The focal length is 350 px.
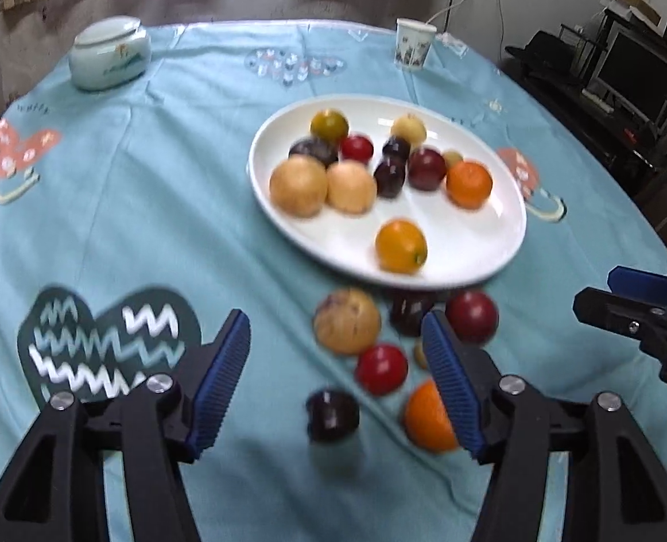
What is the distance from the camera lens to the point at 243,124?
36.1 cm

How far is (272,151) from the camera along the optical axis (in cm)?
30.4

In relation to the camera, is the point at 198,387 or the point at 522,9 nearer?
the point at 198,387

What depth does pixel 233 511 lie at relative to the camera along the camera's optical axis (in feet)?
0.511

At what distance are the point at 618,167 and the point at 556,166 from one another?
2.421 ft

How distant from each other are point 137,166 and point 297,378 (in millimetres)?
252

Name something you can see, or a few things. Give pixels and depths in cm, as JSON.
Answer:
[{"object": "dark plum", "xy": [332, 415], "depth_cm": 18.1}, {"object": "orange", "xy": [427, 420], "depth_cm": 17.5}, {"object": "paper cup", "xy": [415, 44], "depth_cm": 49.6}, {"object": "tan round fruit", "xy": [299, 186], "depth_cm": 25.9}, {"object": "lidded ceramic jar", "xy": [109, 53], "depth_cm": 34.2}, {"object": "white plate", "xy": [473, 256], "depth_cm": 28.3}]

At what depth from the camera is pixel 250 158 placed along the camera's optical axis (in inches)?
10.72

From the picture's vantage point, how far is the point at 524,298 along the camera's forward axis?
0.894 feet

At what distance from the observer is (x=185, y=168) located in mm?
303

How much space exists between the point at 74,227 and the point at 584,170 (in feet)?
2.024

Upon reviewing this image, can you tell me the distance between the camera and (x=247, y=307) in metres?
0.234

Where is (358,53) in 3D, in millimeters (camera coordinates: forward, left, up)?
(538, -45, 382)

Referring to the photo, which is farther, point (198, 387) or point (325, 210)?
point (325, 210)

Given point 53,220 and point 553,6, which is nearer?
point 53,220

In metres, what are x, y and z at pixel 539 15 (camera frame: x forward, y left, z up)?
(1.004, -0.887, 1.044)

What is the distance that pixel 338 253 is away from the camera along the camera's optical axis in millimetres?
264

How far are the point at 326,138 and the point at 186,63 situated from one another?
32.3 cm
